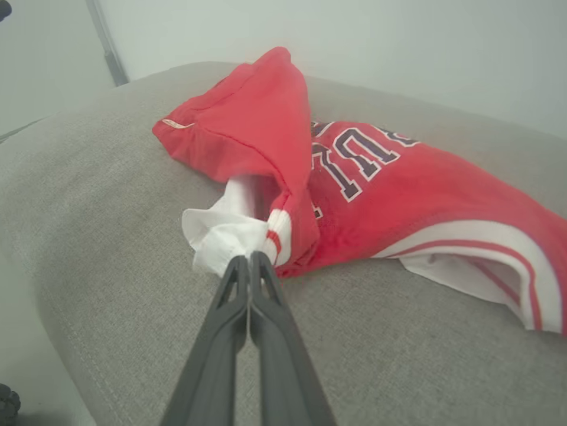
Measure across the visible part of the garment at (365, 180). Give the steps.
True size: about 31.1 cm
Opposite edges: (164, 145), (557, 215)
Apparent size = sqrt((557 - 164)^2 + (215 - 145)^2) = 399 px
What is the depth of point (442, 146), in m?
0.277
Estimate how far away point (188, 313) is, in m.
0.201
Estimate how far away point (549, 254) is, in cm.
12.5
